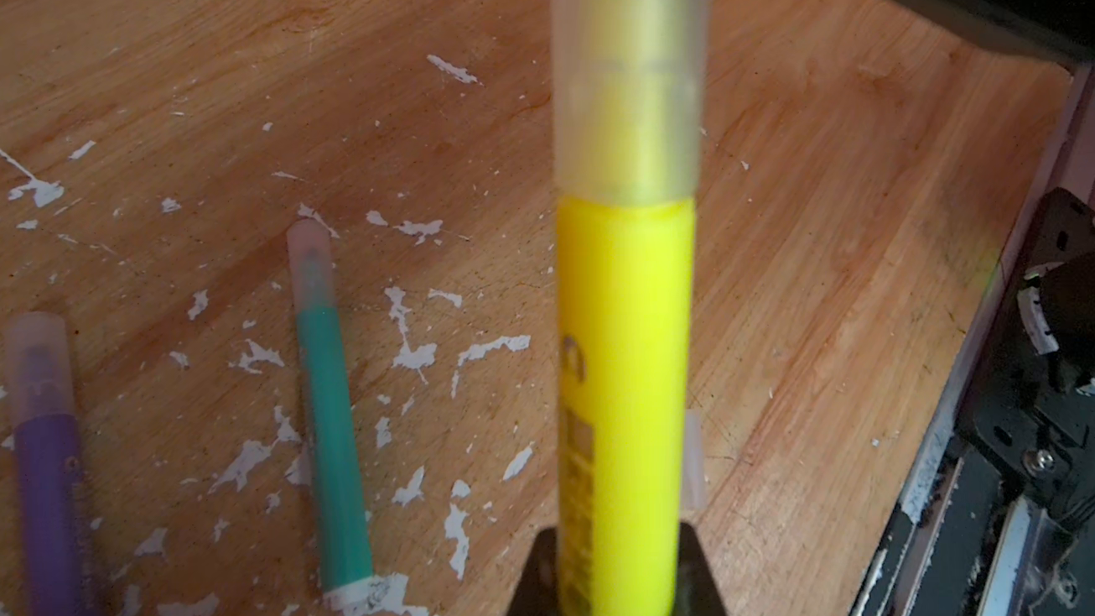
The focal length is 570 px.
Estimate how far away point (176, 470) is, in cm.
19.6
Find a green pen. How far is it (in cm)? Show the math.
Location: (335, 469)
Edge pixels: (311, 220), (347, 584)
Size in pixels = √((347 − 311)² + (584 − 220)²) = 366 px
Actual size ≈ 12.9 cm
Distance = focal length × actual size / size in pixels = 570 × 12.9 / 366 = 20.1 cm
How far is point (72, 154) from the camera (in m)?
0.234
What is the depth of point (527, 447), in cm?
22.8
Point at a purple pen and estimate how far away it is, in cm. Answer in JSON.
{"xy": [56, 500], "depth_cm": 17.6}
